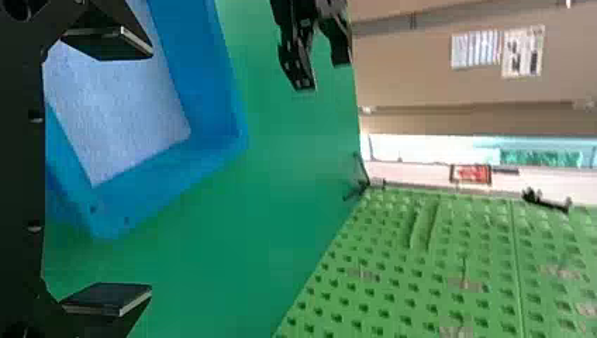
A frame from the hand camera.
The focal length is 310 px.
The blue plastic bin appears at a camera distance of 43.3cm.
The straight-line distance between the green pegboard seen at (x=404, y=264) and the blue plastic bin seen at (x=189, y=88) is 71.0cm.
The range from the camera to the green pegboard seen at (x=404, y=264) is 83.7cm.
